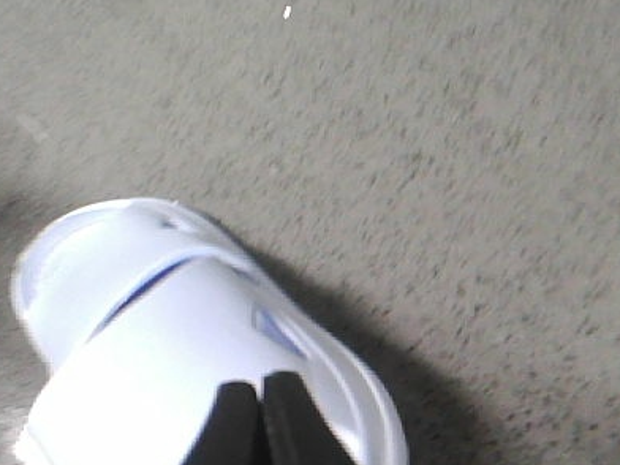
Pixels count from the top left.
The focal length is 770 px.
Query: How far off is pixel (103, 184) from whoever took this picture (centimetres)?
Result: 47.4 cm.
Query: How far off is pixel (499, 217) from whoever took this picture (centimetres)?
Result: 30.9 cm.
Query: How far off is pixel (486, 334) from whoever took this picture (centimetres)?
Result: 28.8 cm.
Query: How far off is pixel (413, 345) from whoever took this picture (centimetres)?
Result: 30.2 cm.
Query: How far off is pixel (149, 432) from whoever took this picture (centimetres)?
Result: 23.2 cm.
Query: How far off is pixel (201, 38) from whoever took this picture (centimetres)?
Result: 49.2 cm.
